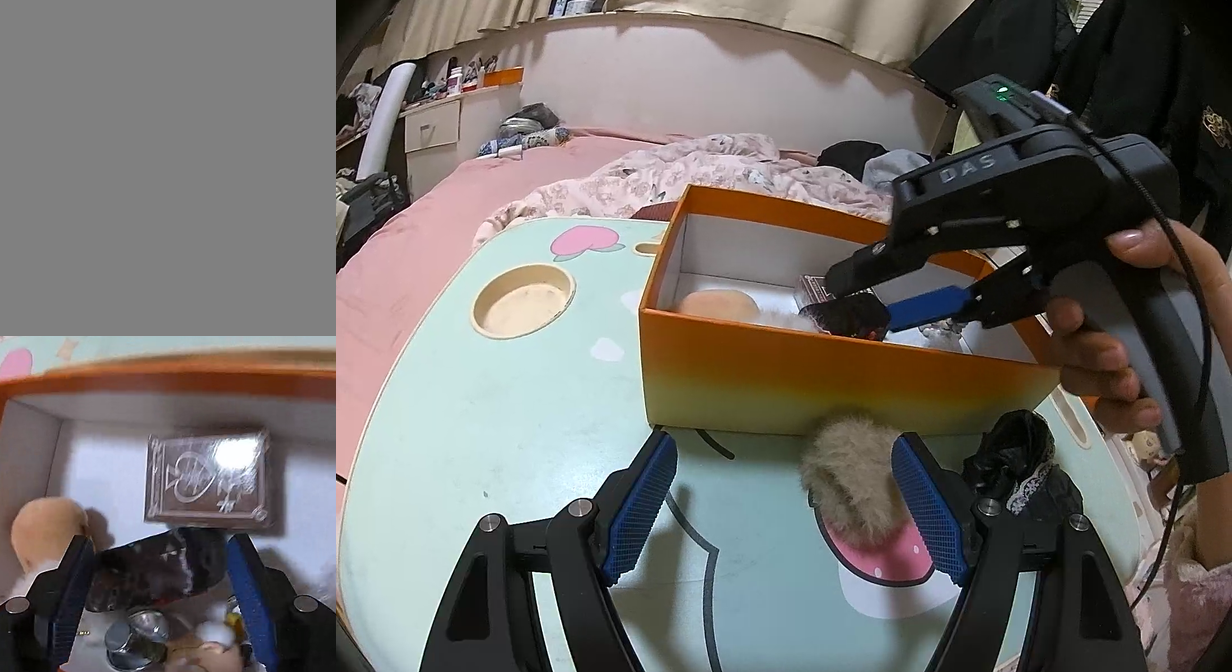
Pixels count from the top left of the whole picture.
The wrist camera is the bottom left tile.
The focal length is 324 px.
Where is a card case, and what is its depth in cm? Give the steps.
Position in the image: (206, 478)
Edges: (206, 435), (207, 526)
Size in pixels = √((207 - 206)² + (526 - 435)²) = 91 px
Real size ≈ 4.1 cm
Depth = focal length × real size / size in pixels = 324 × 4.1 / 91 = 14.6 cm
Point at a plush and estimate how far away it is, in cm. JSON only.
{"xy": [50, 528], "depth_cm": 16.8}
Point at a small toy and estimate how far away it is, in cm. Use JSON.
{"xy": [201, 670], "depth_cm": 10.4}
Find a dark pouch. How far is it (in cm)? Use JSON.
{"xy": [155, 570], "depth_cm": 12.6}
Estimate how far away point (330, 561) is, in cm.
12.7
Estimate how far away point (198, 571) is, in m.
0.121
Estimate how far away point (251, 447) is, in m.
0.133
